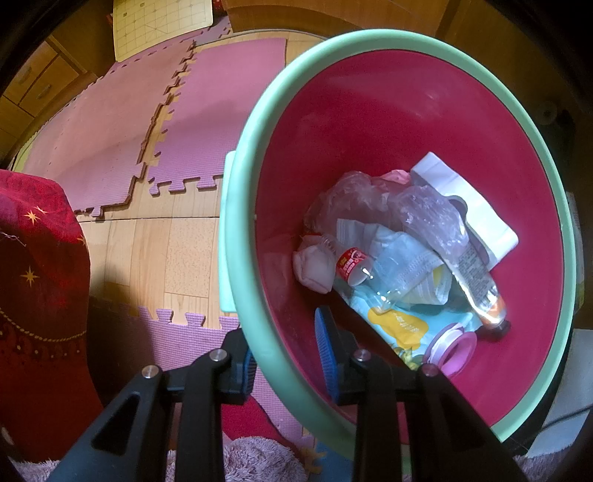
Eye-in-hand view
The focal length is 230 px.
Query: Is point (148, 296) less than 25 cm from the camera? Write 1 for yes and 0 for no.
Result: 0
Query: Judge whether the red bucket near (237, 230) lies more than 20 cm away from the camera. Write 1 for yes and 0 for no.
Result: 0
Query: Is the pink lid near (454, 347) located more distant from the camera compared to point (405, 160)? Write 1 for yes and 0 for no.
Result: 0
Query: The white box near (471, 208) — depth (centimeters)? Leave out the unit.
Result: 13.4
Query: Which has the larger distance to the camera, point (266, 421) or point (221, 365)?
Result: point (266, 421)
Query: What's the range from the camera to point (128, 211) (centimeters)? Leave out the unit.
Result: 35.5
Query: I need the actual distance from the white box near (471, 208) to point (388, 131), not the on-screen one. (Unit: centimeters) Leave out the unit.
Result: 9.3
